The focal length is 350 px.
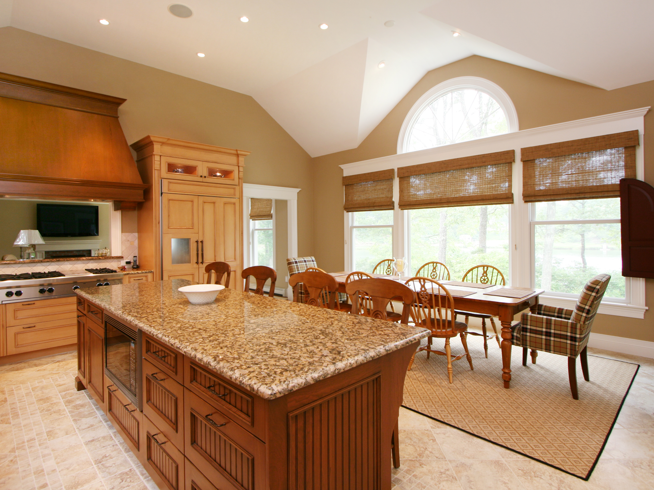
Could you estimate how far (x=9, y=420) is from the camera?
7.97 feet

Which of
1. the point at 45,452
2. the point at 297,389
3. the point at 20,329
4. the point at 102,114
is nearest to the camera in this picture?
the point at 297,389

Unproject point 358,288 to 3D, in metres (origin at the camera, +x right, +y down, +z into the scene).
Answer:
(0.19, 0.27, 2.19)

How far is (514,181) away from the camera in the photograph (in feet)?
14.8

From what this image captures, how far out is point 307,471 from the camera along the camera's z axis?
1080 mm

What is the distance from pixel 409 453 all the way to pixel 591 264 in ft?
11.0

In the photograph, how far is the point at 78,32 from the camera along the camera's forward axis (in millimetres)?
3929

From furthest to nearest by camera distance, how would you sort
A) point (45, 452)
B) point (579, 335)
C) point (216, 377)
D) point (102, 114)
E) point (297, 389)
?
1. point (102, 114)
2. point (579, 335)
3. point (45, 452)
4. point (216, 377)
5. point (297, 389)

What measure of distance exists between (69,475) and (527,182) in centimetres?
506

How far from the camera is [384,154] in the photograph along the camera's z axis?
5877 millimetres

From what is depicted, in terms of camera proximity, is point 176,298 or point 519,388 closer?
point 176,298

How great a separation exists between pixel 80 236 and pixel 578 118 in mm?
6101

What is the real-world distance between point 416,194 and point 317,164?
234 centimetres

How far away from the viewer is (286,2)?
3.61m

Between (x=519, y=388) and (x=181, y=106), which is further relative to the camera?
(x=181, y=106)

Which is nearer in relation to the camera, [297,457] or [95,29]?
[297,457]

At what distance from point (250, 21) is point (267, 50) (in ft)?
2.08

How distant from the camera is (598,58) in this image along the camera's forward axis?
141 inches

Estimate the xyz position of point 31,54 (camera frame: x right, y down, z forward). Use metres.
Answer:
(-3.43, -2.20, 3.87)

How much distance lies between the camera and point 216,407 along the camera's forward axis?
1.17 m

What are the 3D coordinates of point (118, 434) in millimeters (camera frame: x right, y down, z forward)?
(-1396, 1264, 2295)

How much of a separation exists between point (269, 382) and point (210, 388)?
37cm

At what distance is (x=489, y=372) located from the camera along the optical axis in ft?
11.1
